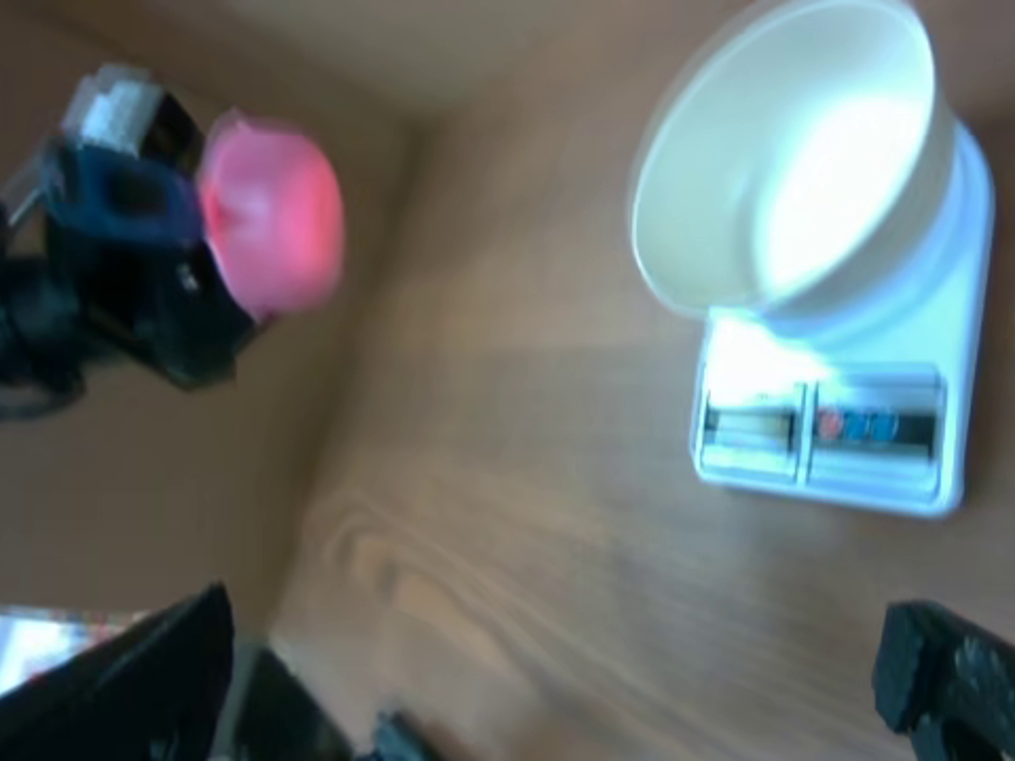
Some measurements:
Pushing the white bowl seen at 796,157 to the pink scoop seen at 265,176 moves it, in depth from the camera, closer
To place the white bowl seen at 796,157 at the pink scoop seen at 265,176, the robot would have to move it horizontally to the left in the image.
from the camera's view, the white scale seen at 834,394 is, relative to the pink scoop seen at 265,176, on the right.
Along the image's vertical axis, the pink scoop seen at 265,176 is displaced from the white scale seen at 834,394 in this direction: up.
